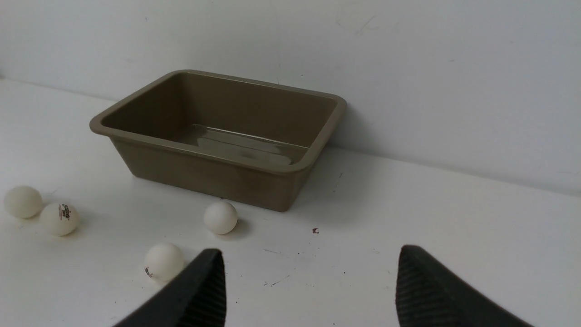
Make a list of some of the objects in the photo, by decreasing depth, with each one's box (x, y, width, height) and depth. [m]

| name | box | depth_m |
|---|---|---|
| brown plastic bin | [90, 70, 256, 141] | 0.691 |
| white ping pong ball | [4, 186, 39, 32] | 0.518 |
| white ping pong ball | [204, 201, 34, 34] | 0.494 |
| white ping pong ball | [39, 203, 41, 33] | 0.492 |
| white ping pong ball | [144, 242, 40, 40] | 0.434 |

